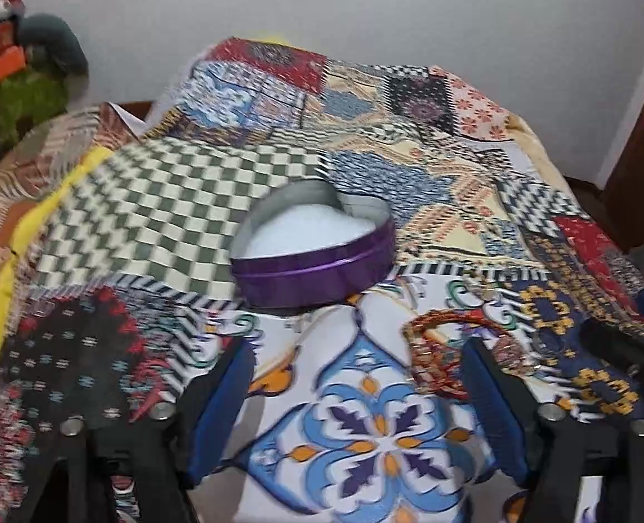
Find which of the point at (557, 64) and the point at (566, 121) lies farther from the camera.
the point at (566, 121)
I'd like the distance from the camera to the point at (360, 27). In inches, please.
46.0 inches
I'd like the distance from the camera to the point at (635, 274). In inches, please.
11.1 inches
